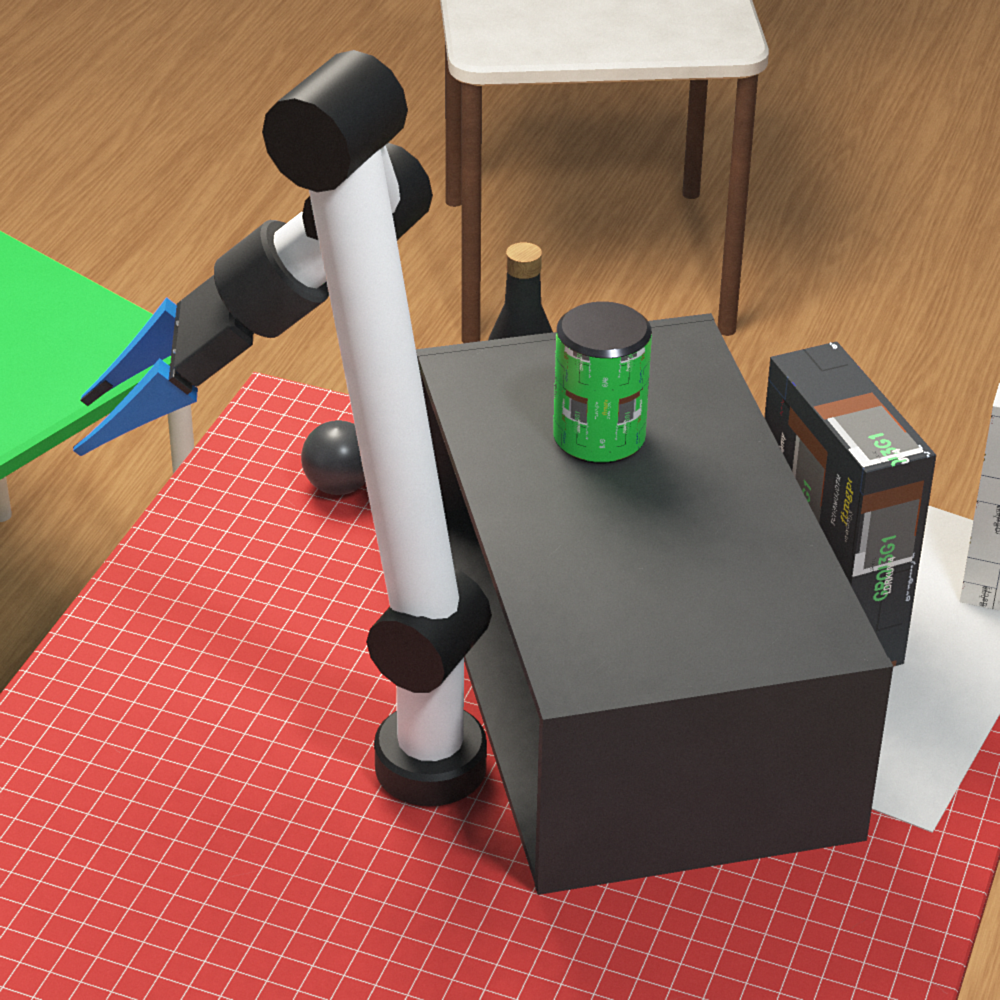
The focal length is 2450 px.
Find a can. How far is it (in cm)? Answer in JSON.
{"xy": [601, 381], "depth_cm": 188.9}
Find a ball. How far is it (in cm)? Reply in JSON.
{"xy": [333, 458], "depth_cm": 215.4}
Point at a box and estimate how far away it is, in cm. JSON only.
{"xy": [856, 478], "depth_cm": 189.3}
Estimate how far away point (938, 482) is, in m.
3.362
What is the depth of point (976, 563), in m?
2.061
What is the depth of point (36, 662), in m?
2.023
